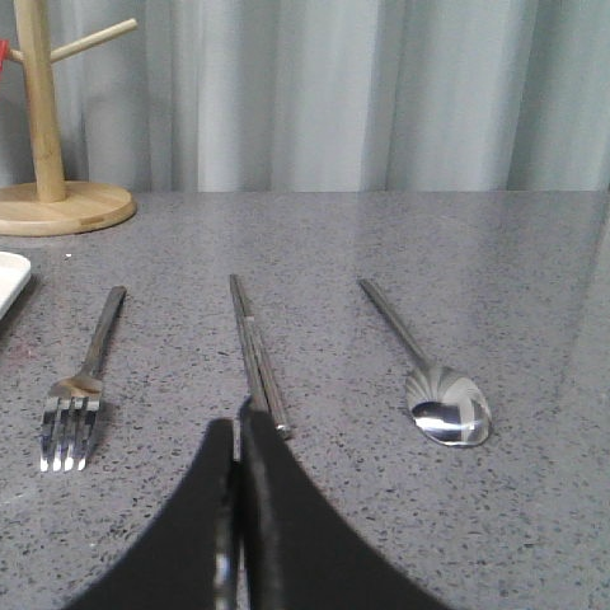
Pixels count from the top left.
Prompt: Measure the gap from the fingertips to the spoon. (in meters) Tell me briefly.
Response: Close to 0.203 m.

